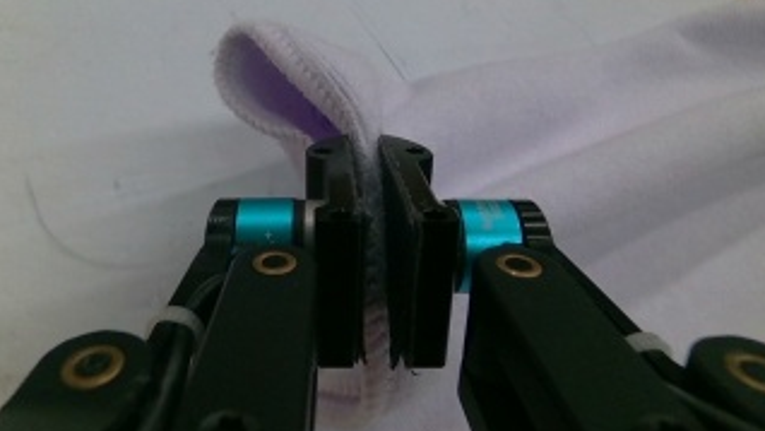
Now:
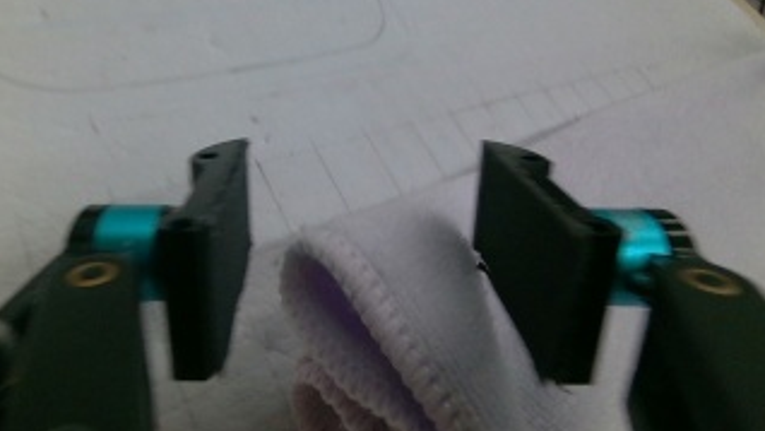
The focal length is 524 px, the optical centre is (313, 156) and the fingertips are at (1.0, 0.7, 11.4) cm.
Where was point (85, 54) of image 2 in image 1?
[155, 224]
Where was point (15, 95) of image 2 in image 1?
[94, 277]
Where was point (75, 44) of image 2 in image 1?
[146, 215]
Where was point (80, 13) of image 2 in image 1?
[149, 180]
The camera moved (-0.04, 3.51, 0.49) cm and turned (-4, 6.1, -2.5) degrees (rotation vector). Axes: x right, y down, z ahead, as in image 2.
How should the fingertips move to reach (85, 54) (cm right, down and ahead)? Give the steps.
Match in image 1: (155, 224)
Lens distortion: small
Corrected for the turn = (155, 224) rotated by (4, -6.1, 2.5) degrees = (91, 181)
Disparity in y = 181 - 54 = 127 px
Pixels from centre = 181 - 156 = 25 px
Depth = (focal length * move down - pixels from centre * move ahead) / disparity = (524 * 3.51 - 25 * 0.49) / 127 = (1839.24 - 12.25) / 127 = 1826.99 / 127 = 14.4 cm
Right of the camera = (x - centre x) * depth / focal length = (85 - 313) * 14.4 / 524 = -6.3 cm
Down from the camera = (y - centre y) * depth / focal length = (54 - 156) * 14.4 / 524 = -2.8 cm
Offset = (right, down, depth) - fingertips = (-6.3, -2.8, 14.4) - (1.0, 0.7, 11.4) = (-7.3, -3.5, 3.0) cm
Is that point where the fingertips would close? no
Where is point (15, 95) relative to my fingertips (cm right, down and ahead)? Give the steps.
Match in image 1: (94, 277)
Lens distortion: small
Corrected for the turn = (94, 277) rotated by (4, -6.1, 2.5) degrees = (24, 233)
Disparity in y = 233 - 95 = 138 px
Pixels from centre = 233 - 156 = 77 px
Depth = (focal length * move down - pixels from centre * move ahead) / disparity = (524 * 3.51 - 77 * 0.49) / 138 = (1839.24 - 37.73) / 138 = 1801.51 / 138 = 13.1 cm
Right of the camera = (x - centre x) * depth / focal length = (15 - 313) * 13.1 / 524 = -7.4 cm
Down from the camera = (y - centre y) * depth / focal length = (95 - 156) * 13.1 / 524 = -1.5 cm
Offset = (right, down, depth) - fingertips = (-7.4, -1.5, 13.1) - (1.0, 0.7, 11.4) = (-8.4, -2.2, 1.7) cm
Is that point where the fingertips would close? no
